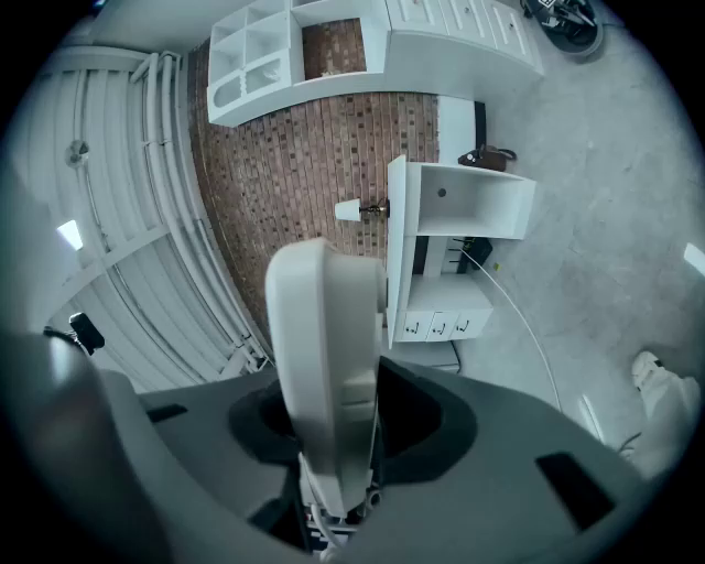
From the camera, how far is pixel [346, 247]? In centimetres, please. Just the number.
139.8
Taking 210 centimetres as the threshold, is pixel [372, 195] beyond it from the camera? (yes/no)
No
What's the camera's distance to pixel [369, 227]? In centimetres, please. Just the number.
128.3
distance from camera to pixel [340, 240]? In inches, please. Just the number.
53.9
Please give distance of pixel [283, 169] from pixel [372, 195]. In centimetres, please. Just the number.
71.8
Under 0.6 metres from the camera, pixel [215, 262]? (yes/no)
No
